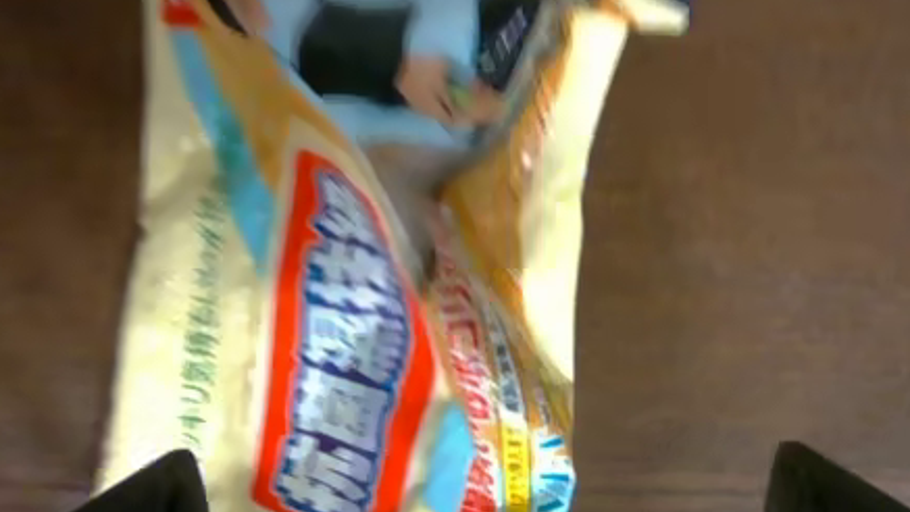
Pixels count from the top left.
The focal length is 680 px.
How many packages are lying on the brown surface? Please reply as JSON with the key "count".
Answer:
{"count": 1}
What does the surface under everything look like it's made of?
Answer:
It looks like dark brown wood.
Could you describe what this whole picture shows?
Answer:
A crumpled, shiny package with Japanese writing and a bold red label lies on a dark brown surface. Part of a printed picture of a person in light blue shows near the top, and dark gripper tips poke in at the bottom corners.
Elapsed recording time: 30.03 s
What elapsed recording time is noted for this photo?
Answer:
30.03 seconds
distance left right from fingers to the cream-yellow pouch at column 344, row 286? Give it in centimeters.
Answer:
left: 3.0 centimeters
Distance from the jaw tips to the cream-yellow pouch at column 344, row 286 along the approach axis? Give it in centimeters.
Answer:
5.3 centimeters
